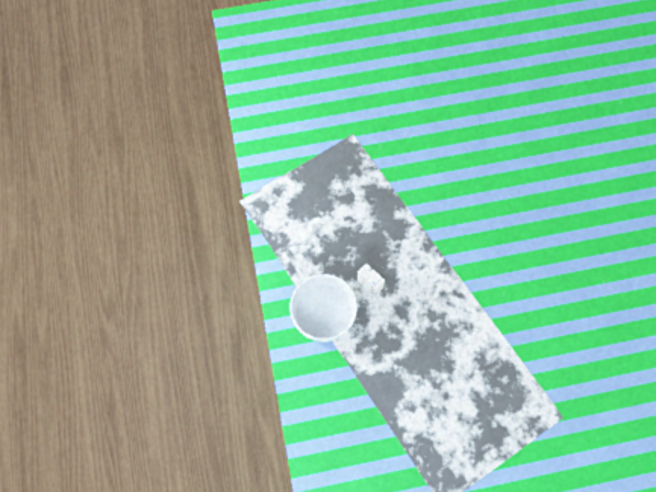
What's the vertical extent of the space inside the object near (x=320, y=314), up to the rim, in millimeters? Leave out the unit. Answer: 49
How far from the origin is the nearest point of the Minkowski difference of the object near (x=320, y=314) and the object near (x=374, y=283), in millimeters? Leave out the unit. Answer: 28
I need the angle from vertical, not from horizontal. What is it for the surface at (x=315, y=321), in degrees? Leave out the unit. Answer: 90
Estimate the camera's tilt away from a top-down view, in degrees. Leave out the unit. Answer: 17
